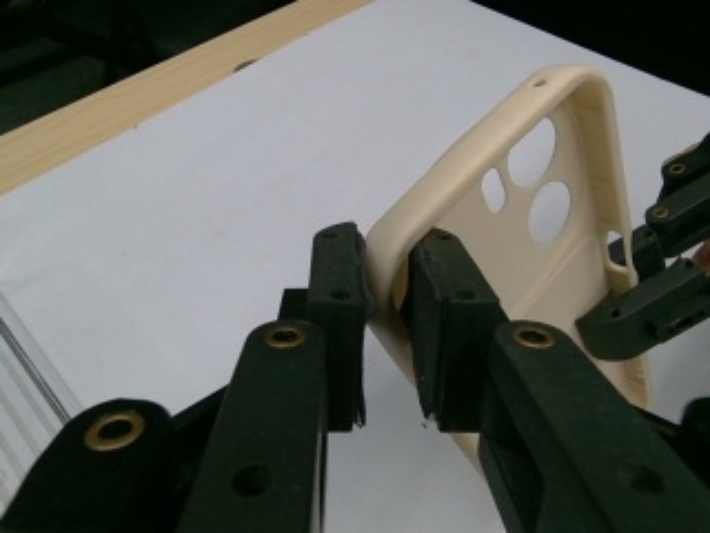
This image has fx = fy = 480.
the surface at (562, 83) ↔ the surface at (606, 109) distance = 2.8 centimeters
the case at (569, 289) ↔ the surface at (138, 329) distance = 23.8 centimeters
the surface at (198, 189) ↔ the surface at (604, 312) distance = 29.0 centimeters
